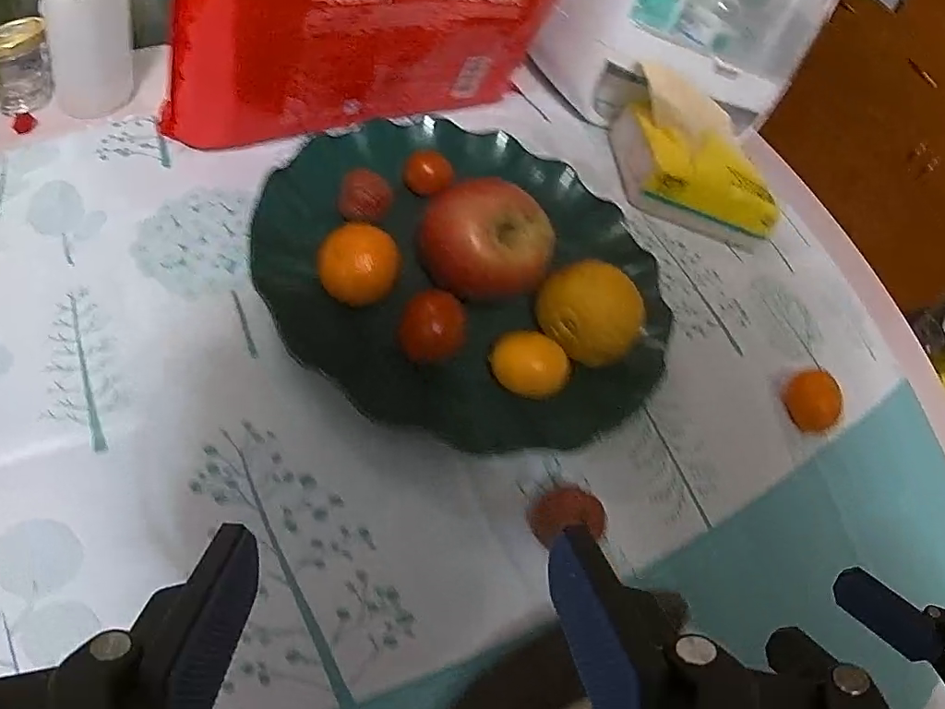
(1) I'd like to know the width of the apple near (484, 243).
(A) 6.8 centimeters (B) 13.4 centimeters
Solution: A
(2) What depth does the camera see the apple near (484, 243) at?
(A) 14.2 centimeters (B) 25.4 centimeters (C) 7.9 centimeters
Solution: B
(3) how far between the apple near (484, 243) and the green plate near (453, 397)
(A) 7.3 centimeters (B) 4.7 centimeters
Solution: A
